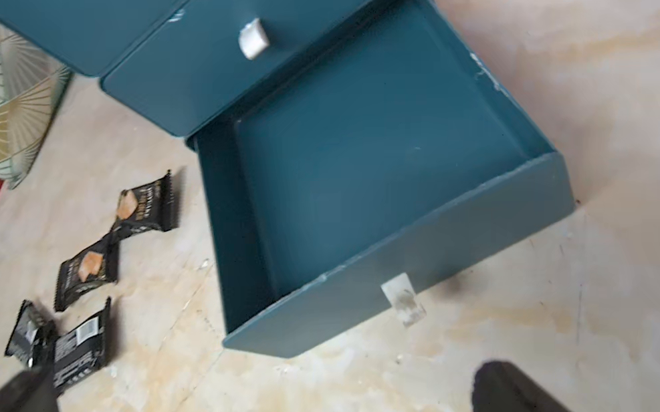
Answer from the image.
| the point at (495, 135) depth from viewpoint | 27.8cm |
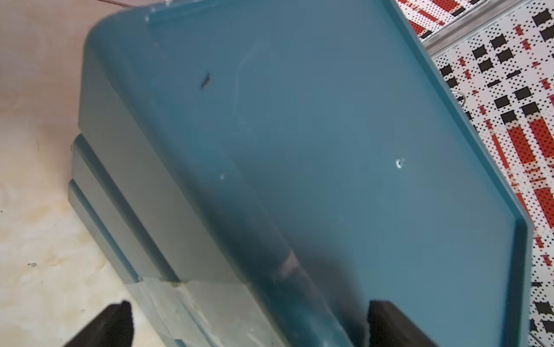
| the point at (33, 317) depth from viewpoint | 20.9cm |
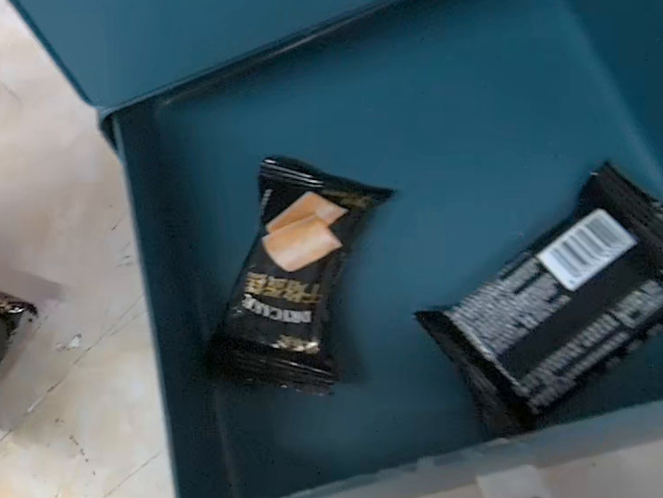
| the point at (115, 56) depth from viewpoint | 18.7cm |
